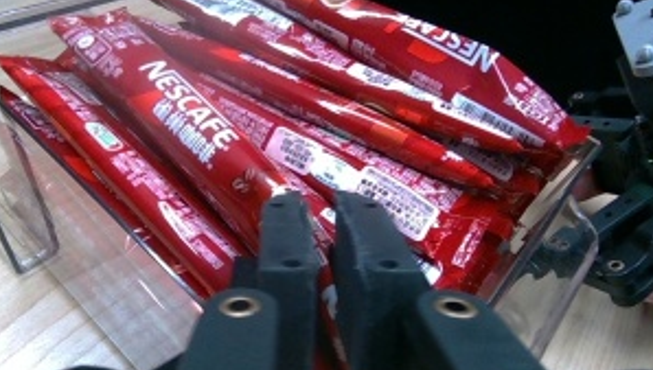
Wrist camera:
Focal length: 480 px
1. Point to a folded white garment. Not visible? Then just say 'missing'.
missing
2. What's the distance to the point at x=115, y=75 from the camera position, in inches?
5.4 inches
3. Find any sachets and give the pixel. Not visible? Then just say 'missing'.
x=301, y=108
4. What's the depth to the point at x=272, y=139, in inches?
5.8 inches
